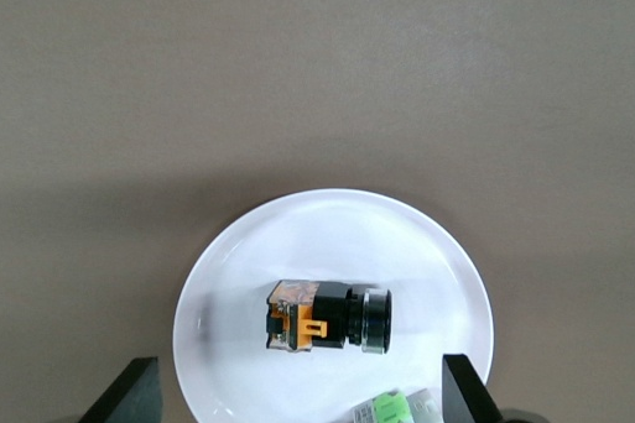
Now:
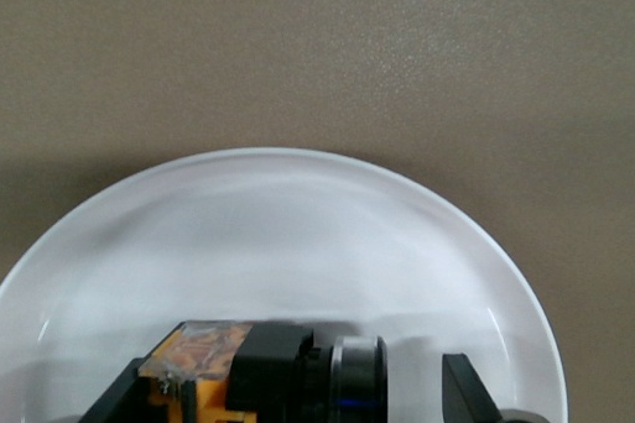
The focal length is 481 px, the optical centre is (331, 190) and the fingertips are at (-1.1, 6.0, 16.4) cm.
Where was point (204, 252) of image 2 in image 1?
[293, 243]
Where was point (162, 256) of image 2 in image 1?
[271, 245]
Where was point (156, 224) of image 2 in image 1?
[267, 228]
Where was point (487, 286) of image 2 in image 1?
[447, 258]
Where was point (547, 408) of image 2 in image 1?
[481, 326]
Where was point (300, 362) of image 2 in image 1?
[347, 300]
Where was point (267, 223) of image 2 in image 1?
[328, 226]
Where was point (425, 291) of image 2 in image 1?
[414, 262]
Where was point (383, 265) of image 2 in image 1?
[390, 249]
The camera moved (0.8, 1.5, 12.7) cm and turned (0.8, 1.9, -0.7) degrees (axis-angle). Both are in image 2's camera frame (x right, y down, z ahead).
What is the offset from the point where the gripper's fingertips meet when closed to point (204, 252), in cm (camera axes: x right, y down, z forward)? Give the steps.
Same point in image 1: (293, 243)
Lens distortion: small
Without the rotation = (293, 243) rotated by (-0.8, -1.9, 0.7) degrees = (276, 249)
Shift in x = 276 - 204 = 72 px
Pixels from centre = 276 - 331 = -55 px
Depth = (focal length × move right - pixels from centre × move ahead) / shift = (481 × 0.8 - (-55) × 12.7) / 72 = (384.8 - (-698.5)) / 72 = 1083.3 / 72 = 15.0 cm
Right of the camera = (x - centre x) × depth / focal length = (204 - 331) × 15.0 / 481 = -4.0 cm
Down from the camera = (y - centre y) × depth / focal length = (252 - 190) × 15.0 / 481 = 1.9 cm
From the fingertips = (right, down, depth) - fingertips = (-4.0, 1.9, 15.0) - (-1.1, 6.0, 16.4) = (-2.9, -4.1, -1.4) cm
Is that point where the fingertips would close? no
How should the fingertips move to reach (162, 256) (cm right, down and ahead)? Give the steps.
Same point in image 1: (271, 245)
Lens distortion: small
Without the rotation = (271, 245) rotated by (-0.8, -1.9, 0.7) degrees = (254, 251)
Shift in x = 254 - 162 = 92 px
Pixels from centre = 254 - 331 = -77 px
Depth = (focal length × move right - pixels from centre × move ahead) / shift = (481 × 0.8 - (-77) × 12.7) / 92 = (384.8 - (-977.9)) / 92 = 1362.7 / 92 = 14.8 cm
Right of the camera = (x - centre x) × depth / focal length = (162 - 331) × 14.8 / 481 = -5.2 cm
Down from the camera = (y - centre y) × depth / focal length = (256 - 190) × 14.8 / 481 = 2.0 cm
From the fingertips = (right, down, depth) - fingertips = (-5.2, 2.0, 14.8) - (-1.1, 6.0, 16.4) = (-4.1, -4.0, -1.6) cm
Is that point where the fingertips would close? no
